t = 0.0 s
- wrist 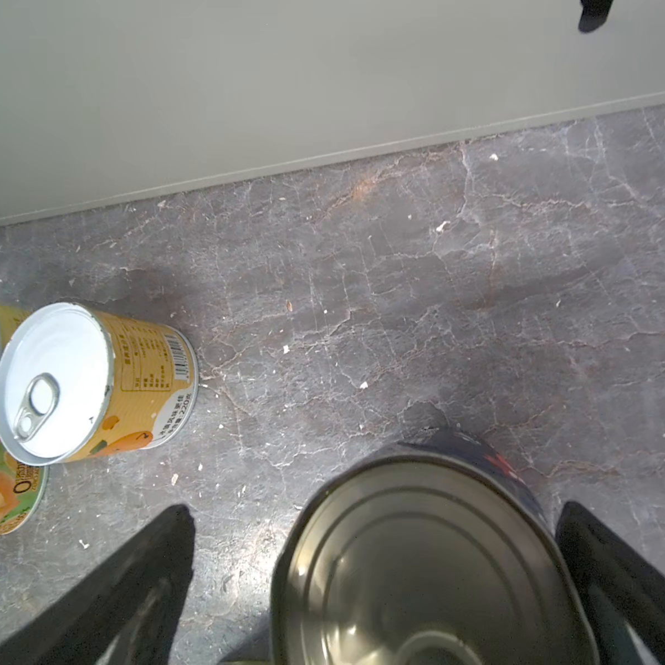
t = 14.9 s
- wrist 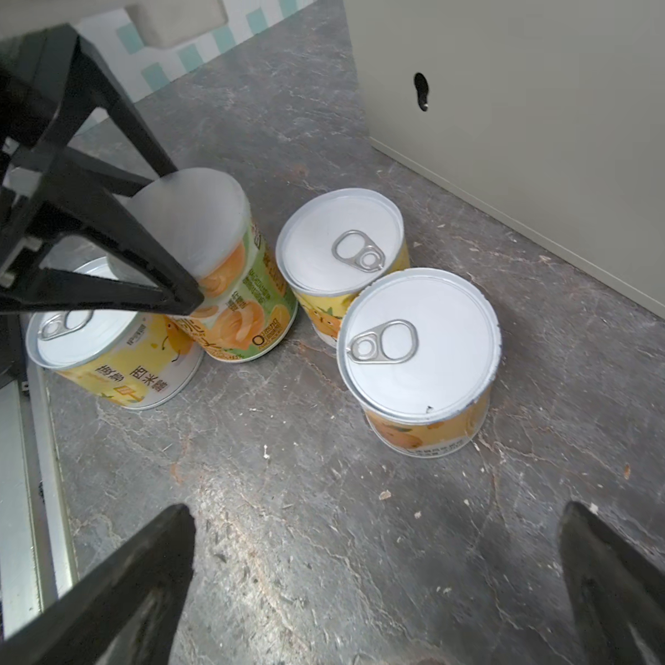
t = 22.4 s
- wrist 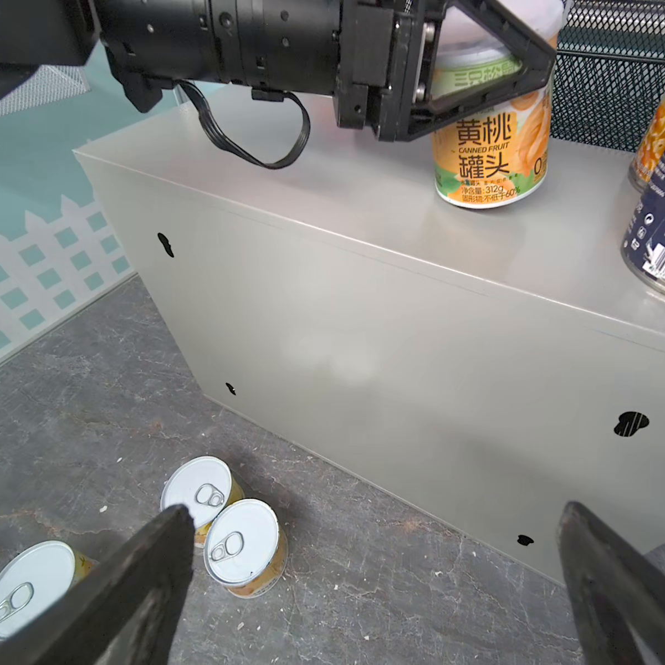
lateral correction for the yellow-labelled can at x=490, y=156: right
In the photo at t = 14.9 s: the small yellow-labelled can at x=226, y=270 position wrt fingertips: left by 0.07 m, up by 0.02 m, forward by 0.12 m
